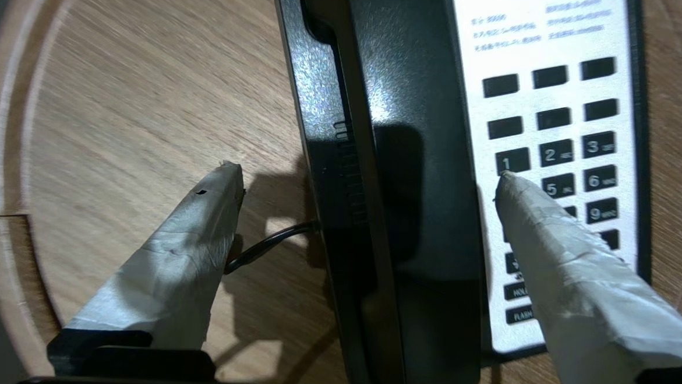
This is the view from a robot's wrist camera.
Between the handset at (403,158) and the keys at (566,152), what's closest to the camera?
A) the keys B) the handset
B
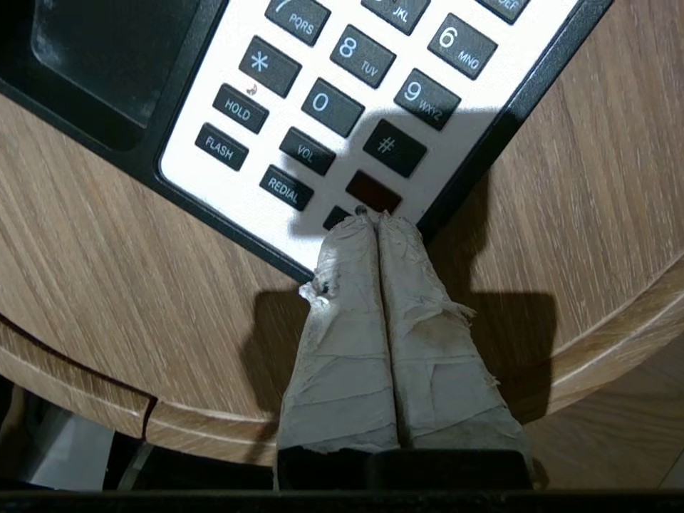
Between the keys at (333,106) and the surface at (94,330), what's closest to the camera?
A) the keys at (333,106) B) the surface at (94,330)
A
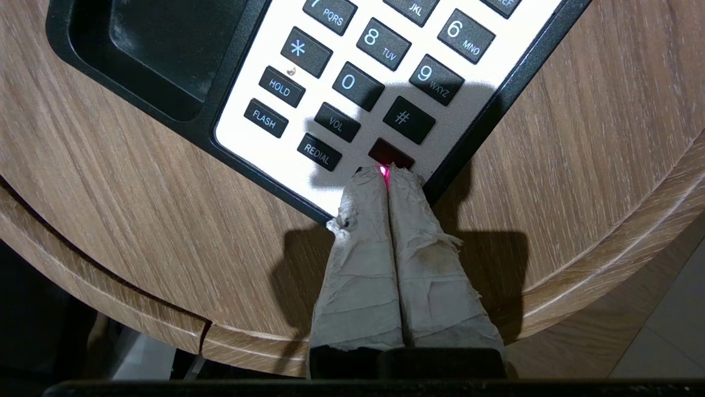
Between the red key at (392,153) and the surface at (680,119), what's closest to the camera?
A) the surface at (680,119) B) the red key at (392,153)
B
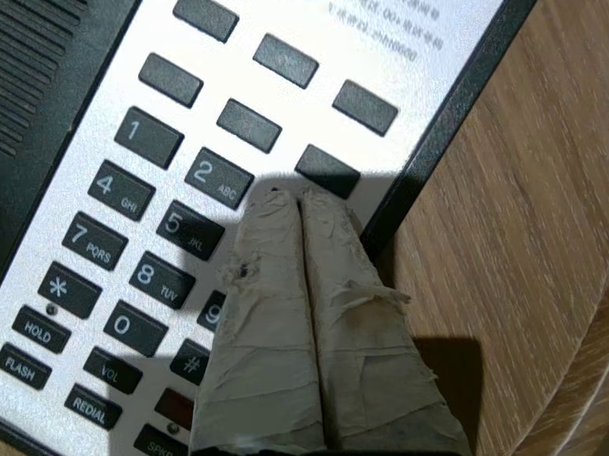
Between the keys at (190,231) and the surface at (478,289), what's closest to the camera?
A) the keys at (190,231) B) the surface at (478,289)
A
